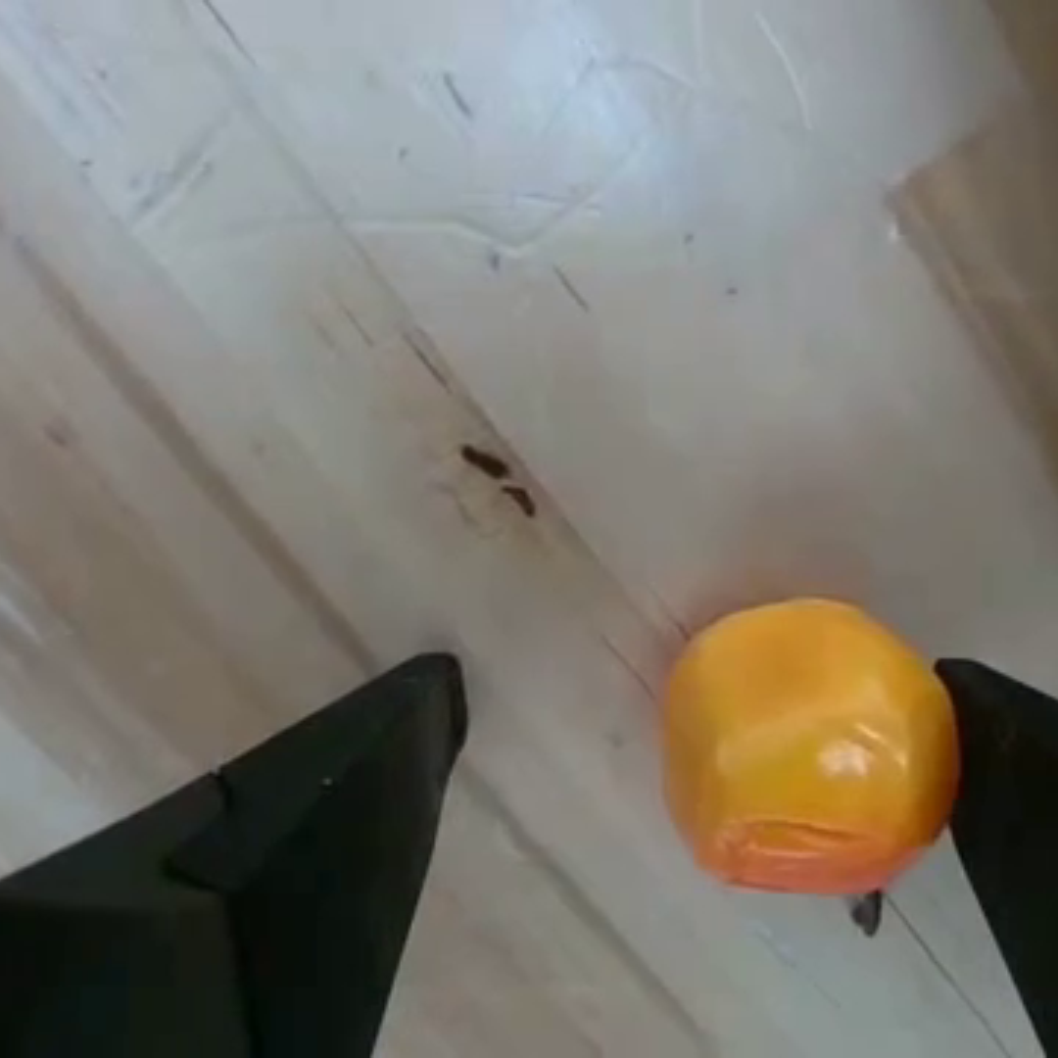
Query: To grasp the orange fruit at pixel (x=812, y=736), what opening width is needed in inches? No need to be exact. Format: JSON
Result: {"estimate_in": 1}
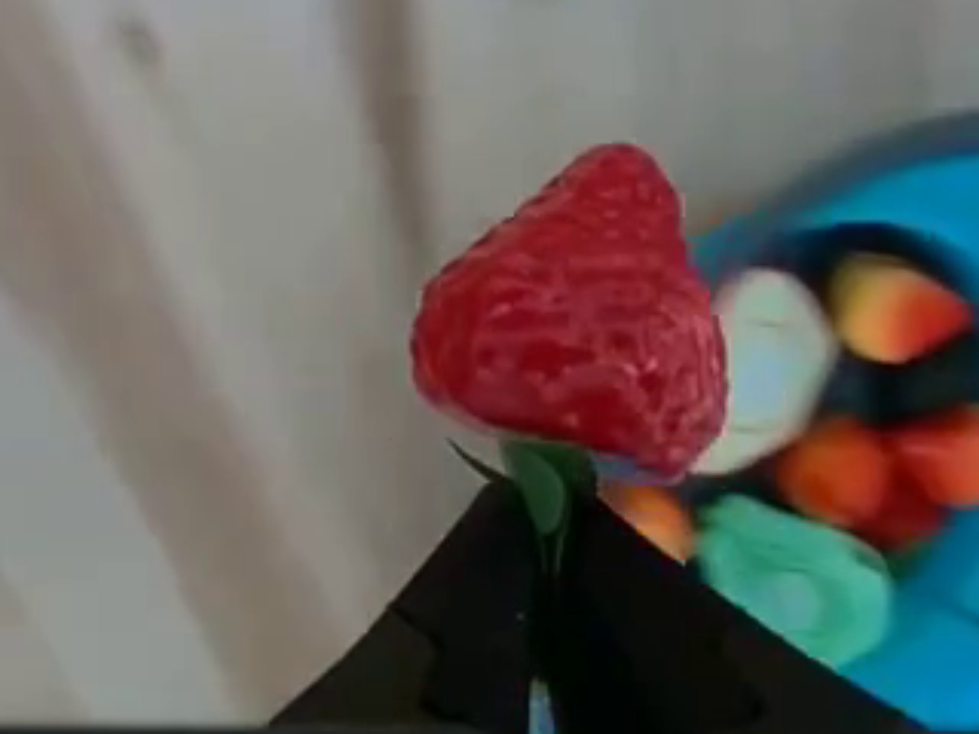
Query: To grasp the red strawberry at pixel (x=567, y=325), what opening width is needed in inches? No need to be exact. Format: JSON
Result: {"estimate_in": 1}
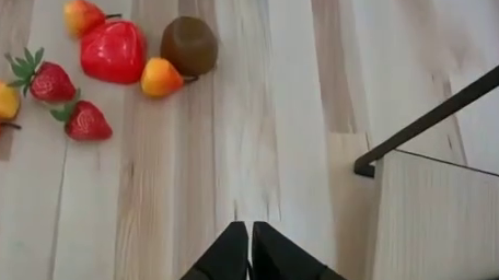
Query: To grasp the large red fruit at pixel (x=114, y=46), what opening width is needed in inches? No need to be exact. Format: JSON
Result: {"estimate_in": 2}
